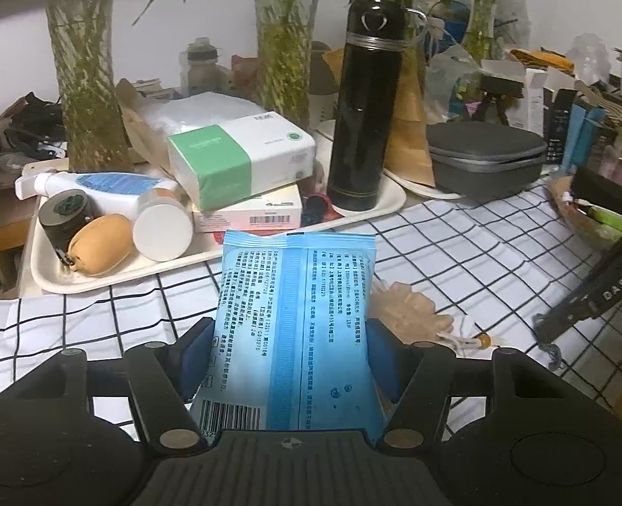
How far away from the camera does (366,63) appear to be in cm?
34.8

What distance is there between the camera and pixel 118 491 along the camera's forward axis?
0.146ft

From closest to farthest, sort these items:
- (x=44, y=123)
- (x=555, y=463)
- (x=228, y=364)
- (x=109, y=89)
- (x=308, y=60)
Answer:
(x=555, y=463) < (x=228, y=364) < (x=109, y=89) < (x=308, y=60) < (x=44, y=123)

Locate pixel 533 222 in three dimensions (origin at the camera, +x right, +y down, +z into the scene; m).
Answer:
(0.309, -0.039, 0.458)

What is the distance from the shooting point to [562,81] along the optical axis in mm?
538

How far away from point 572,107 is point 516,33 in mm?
815

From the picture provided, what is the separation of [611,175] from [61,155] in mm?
959

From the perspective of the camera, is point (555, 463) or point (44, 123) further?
point (44, 123)

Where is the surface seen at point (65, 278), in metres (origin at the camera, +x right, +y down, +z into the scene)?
(-0.223, 0.026, 0.294)

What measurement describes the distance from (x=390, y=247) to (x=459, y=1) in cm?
101.5

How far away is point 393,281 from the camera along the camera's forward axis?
34.9cm

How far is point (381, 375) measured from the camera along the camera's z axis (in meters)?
0.12

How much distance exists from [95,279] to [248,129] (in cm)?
21.7

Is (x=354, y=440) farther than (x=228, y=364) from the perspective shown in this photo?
No

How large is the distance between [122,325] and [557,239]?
0.51 m

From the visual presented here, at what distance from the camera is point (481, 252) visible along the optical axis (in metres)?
0.39

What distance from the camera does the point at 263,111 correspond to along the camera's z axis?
445 mm

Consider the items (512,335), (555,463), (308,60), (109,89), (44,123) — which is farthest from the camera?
(44,123)

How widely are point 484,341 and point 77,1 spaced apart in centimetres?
52.8

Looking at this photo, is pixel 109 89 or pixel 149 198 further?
pixel 109 89

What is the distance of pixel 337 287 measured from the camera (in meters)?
0.14

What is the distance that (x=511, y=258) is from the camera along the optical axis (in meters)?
0.39

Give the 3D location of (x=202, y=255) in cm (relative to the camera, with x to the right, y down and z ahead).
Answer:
(-9.7, 0.3, 33.1)
